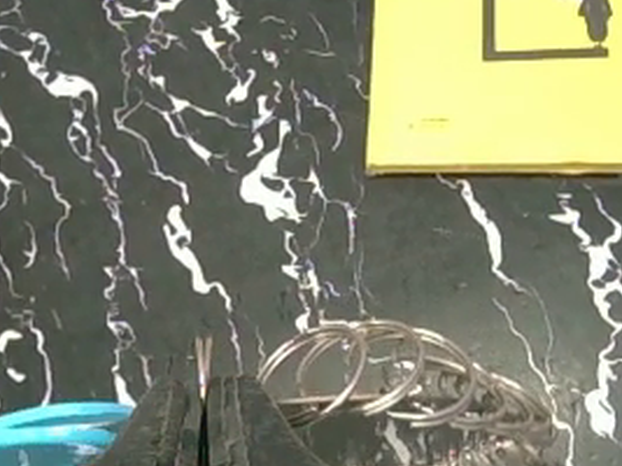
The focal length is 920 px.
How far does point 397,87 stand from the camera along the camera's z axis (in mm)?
479

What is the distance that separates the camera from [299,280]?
0.47m

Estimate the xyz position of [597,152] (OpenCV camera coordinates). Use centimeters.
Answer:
(13.6, -3.8, 45.2)

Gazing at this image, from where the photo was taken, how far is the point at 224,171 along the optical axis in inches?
19.37

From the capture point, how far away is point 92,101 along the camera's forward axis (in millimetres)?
519

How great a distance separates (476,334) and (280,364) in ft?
0.31

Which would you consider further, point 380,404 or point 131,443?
point 380,404

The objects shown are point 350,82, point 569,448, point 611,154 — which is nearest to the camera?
point 569,448

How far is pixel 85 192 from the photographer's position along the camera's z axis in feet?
1.64

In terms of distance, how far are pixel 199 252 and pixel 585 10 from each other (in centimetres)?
23.0

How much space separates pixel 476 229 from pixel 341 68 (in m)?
0.12

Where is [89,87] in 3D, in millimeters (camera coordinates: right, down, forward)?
(-128, -84, 523)

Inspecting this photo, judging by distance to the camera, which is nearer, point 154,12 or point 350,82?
point 350,82

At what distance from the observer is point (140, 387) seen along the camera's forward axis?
1.501 feet

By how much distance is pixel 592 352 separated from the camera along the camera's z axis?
43.3 centimetres

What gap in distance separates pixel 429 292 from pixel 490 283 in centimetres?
2.9

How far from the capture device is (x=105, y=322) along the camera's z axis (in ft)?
1.55
